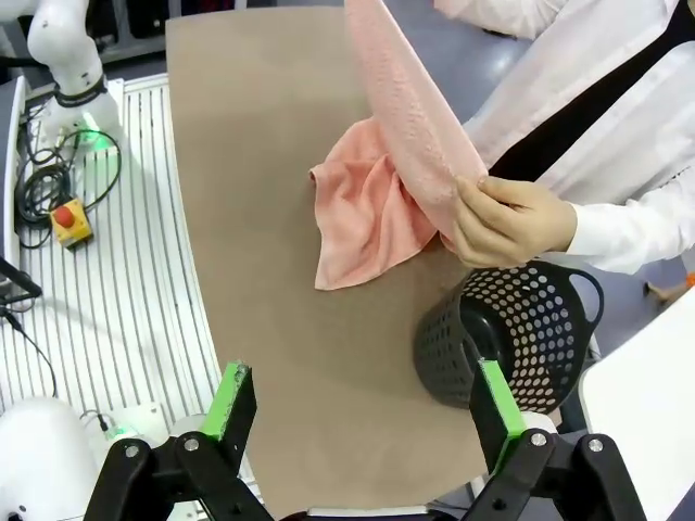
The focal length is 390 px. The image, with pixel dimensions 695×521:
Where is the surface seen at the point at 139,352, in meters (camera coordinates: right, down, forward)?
(-0.404, 0.164, 0.672)

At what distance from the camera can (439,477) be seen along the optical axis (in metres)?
0.60

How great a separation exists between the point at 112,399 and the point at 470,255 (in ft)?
2.21

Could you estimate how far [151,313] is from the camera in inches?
27.74

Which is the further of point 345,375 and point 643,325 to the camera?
point 643,325

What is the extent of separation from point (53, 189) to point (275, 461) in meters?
0.77

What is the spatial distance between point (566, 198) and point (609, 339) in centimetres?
177.9

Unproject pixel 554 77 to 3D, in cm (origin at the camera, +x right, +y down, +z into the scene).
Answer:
(37.7, -34.8, 59.1)

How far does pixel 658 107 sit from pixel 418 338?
562 millimetres

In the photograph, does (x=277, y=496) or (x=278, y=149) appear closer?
(x=277, y=496)

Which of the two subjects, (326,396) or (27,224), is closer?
(326,396)

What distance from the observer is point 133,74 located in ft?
5.42

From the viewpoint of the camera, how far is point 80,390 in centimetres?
60.9

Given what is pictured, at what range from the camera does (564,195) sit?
0.65 meters

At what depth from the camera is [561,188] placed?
0.64 m

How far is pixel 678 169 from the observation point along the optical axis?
0.47m

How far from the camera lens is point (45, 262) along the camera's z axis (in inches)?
26.41

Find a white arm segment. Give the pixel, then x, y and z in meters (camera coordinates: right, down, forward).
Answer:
(62,38), at (-0.503, -0.402, 0.467)
